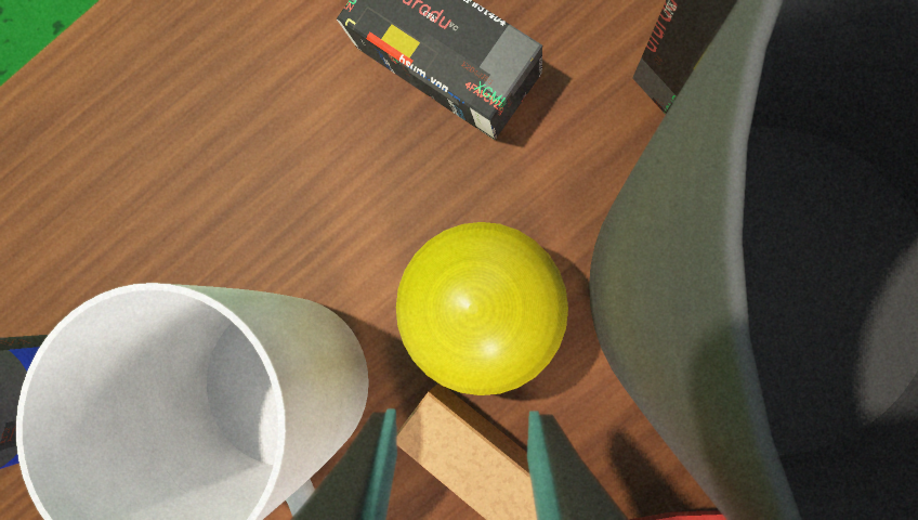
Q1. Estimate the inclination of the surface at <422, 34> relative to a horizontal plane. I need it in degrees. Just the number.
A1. 0

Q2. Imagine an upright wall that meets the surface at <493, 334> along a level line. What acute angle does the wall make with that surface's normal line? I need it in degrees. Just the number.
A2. 21

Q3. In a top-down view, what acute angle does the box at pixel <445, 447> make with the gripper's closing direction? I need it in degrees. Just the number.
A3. 37

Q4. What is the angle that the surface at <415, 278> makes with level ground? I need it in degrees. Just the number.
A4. 49

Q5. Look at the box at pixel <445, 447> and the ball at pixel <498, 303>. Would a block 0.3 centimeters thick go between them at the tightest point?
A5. yes

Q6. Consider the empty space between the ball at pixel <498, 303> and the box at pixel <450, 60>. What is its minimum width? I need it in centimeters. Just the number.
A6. 3.5

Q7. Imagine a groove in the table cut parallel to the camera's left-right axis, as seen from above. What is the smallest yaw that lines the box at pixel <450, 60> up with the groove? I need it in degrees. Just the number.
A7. 35

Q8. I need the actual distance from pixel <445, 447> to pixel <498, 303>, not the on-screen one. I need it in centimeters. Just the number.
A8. 5.9

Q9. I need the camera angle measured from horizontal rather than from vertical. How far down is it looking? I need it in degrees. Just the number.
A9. 82

